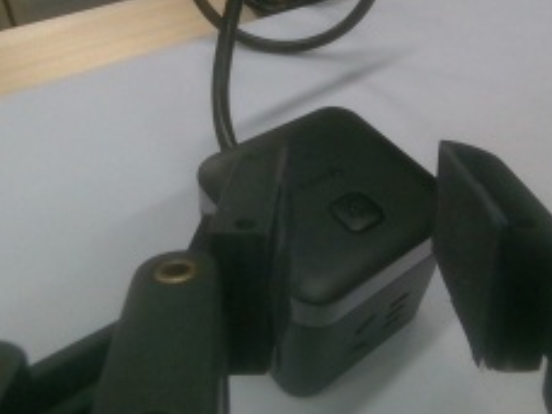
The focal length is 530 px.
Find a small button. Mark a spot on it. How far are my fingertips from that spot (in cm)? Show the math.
Where the fingertips would meet: at (357, 187), depth ≈ 11.4 cm
Small button: at (357, 211), depth ≈ 14.5 cm
Forward = object depth − fingertip depth = 14.5 − 11.4 = 3.1 cm
Right of the fingertips ≈ 0.3 cm
Down from the fingertips ≈ 0.9 cm
Distance = √(forward² + right² + down²) = √(3.1² + 0.3² + 0.9²) = 3.2 cm
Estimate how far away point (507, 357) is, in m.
0.078
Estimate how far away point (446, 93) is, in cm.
28.9
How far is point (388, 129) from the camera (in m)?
0.262
